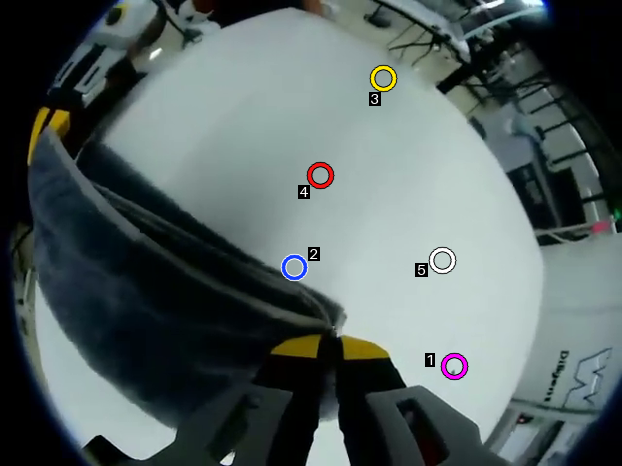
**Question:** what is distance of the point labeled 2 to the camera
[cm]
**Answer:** 16.2

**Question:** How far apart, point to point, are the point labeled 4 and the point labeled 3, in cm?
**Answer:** 22.8

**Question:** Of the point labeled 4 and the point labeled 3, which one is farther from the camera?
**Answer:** point labeled 3

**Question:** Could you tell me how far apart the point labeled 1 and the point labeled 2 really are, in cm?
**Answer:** 26.7

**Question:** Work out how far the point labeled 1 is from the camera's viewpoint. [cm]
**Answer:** 21.1

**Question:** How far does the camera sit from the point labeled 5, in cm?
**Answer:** 21.7

